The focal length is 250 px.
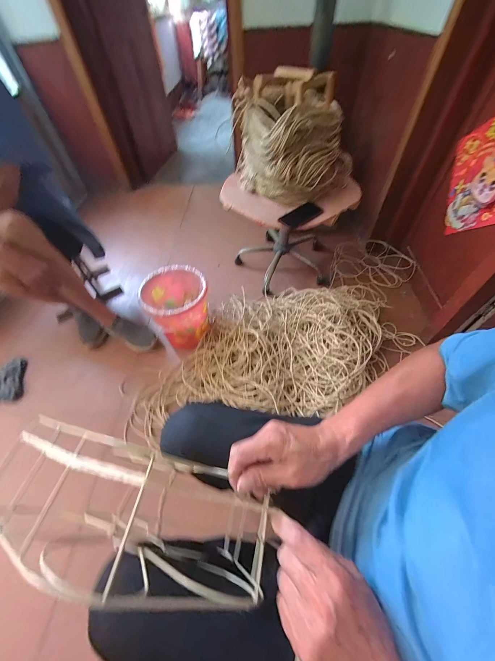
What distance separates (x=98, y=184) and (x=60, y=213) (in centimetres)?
109.0

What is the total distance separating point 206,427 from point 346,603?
24.9 centimetres

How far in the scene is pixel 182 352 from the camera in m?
1.020

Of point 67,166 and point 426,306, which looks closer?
point 426,306

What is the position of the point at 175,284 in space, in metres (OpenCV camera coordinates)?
(-0.290, -0.184, 1.010)

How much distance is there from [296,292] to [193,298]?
1.431 ft

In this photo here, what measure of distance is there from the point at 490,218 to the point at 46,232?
1.460 metres

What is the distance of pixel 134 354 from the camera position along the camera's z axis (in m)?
1.044

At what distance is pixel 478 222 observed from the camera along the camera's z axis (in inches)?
32.44

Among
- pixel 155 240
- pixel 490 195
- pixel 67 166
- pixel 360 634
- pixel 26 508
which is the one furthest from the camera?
pixel 155 240

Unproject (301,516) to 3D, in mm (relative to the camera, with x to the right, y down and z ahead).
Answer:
(80, 271, 367)

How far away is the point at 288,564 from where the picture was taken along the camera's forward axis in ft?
0.866

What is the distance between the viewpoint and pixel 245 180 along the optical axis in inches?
37.07

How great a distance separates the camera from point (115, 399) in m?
0.939

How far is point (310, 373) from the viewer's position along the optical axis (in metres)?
0.911

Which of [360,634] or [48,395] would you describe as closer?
[360,634]

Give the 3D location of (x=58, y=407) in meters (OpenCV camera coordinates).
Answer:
(-0.686, 0.278, 0.913)

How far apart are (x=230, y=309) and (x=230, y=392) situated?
1.160 feet

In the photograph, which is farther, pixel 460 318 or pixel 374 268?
pixel 374 268

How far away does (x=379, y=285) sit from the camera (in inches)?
46.05

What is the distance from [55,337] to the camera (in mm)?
1073

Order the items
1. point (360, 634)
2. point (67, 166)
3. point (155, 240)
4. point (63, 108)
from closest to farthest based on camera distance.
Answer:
point (360, 634)
point (63, 108)
point (67, 166)
point (155, 240)
